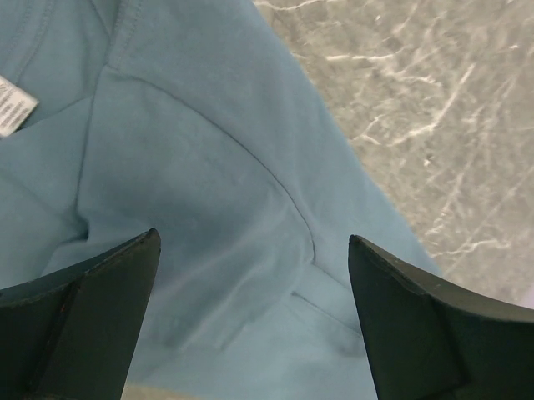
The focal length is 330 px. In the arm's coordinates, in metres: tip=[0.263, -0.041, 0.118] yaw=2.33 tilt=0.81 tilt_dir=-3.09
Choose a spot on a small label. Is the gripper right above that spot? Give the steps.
Small label: at (17, 104)
Going straight down, the gripper lands at: (175, 190)
Error right in the image ≈ -0.082 m
Error up in the image ≈ 0.059 m
Image right, in the arm's axes = (cos(yaw), sin(yaw)) = (cos(2.33), sin(2.33)) = (-0.688, 0.725)
Image up, in the arm's axes = (-sin(yaw), cos(yaw)) = (-0.725, -0.688)
Move = error right × image right + error up × image up = -0.082 × (-0.688, 0.725) + 0.059 × (-0.725, -0.688) = (0.014, -0.100) m
Target = tip + move = (0.263, -0.041) + (0.014, -0.100) = (0.277, -0.141) m
Length of the move = √(0.014² + (-0.100)²) = 0.101 m
Lined up (within 0.02 m)? 0.101 ≥ 0.02, so no
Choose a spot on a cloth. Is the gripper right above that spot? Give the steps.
Cloth: at (178, 122)
Going straight down, the gripper lands at: (175, 190)
Error right in the image ≈ 0.004 m
Error up in the image ≈ 0.047 m
Image right, in the arm's axes = (cos(yaw), sin(yaw)) = (cos(2.33), sin(2.33)) = (-0.688, 0.725)
Image up, in the arm's axes = (-sin(yaw), cos(yaw)) = (-0.725, -0.688)
Move = error right × image right + error up × image up = 0.004 × (-0.688, 0.725) + 0.047 × (-0.725, -0.688) = (-0.037, -0.029) m
Target = tip + move = (0.263, -0.041) + (-0.037, -0.029) = (0.226, -0.070) m
Length of the move = √((-0.037)² + (-0.029)²) = 0.047 m
Lined up (within 0.02 m)? 0.047 ≥ 0.02, so no
